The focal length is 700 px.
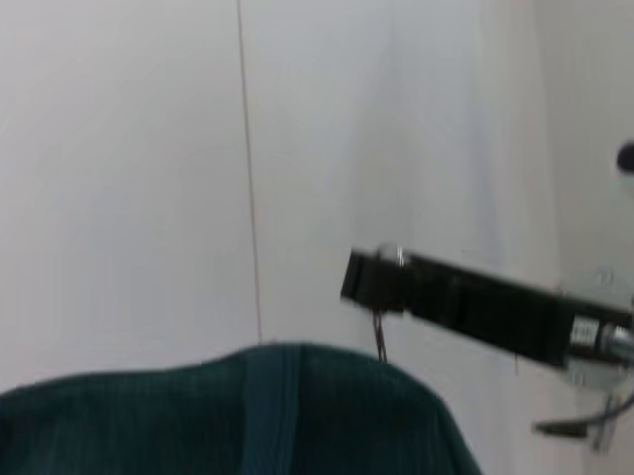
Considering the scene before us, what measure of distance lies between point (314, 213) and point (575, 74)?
3.655 feet

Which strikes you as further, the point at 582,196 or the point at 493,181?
the point at 582,196

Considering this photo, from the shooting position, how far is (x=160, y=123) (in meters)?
0.634

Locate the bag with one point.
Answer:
(232, 431)

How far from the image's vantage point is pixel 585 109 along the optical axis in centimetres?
166.6

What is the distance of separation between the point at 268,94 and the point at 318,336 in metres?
0.277

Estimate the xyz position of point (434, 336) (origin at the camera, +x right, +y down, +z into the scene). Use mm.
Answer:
(173, 147, 1048)

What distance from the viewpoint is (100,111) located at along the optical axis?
0.580 meters

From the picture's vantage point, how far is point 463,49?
4.231 feet

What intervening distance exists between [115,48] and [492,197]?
883 millimetres

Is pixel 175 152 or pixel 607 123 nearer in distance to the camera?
pixel 175 152

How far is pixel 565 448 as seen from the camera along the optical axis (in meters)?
1.497

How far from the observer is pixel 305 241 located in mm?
803

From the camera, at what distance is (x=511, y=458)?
1242mm

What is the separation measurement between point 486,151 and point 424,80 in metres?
0.257

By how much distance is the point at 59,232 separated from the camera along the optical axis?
0.535 meters

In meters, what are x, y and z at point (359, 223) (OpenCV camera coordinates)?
(0.055, -0.019, 0.907)

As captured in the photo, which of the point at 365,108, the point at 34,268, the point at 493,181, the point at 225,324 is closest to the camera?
the point at 34,268
